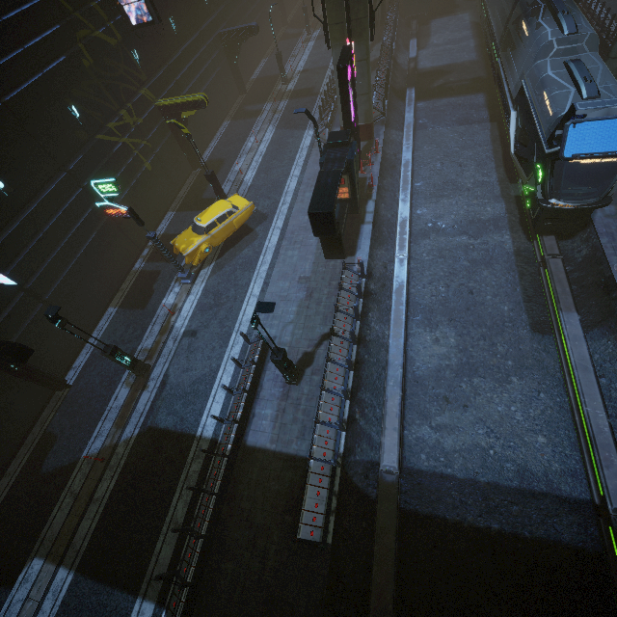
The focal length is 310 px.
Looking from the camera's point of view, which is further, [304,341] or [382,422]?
[304,341]

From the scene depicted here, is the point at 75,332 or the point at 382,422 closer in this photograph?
the point at 382,422

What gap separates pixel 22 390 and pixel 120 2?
21.0m

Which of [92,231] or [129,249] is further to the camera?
[129,249]

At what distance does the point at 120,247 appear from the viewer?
18844 mm

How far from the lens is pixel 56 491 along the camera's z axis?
41.7 ft

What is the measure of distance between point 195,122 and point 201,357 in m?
20.4

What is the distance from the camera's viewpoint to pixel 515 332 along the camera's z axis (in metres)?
13.3

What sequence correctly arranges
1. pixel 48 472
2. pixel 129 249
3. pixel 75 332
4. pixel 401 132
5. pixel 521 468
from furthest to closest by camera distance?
pixel 401 132 > pixel 129 249 > pixel 75 332 > pixel 48 472 > pixel 521 468

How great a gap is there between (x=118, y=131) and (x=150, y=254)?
7.14 meters

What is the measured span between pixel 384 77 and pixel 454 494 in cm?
2933

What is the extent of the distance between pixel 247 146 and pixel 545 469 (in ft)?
88.1

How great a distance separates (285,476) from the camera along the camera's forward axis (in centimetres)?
1117

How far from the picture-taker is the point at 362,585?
9.88m

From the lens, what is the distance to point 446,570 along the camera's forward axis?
31.9 feet

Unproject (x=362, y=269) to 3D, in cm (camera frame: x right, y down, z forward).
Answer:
(257, -184, 1457)

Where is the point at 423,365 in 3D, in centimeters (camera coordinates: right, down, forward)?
(499, 249, 1338)

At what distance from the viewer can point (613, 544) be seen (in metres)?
9.12

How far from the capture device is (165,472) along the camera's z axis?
39.9ft

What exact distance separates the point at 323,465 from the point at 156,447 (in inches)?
282

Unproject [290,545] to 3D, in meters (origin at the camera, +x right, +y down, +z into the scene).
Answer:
(-0.58, 7.71, 10.05)

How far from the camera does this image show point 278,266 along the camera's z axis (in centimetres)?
1692

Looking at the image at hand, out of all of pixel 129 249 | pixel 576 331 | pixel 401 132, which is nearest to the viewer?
pixel 576 331
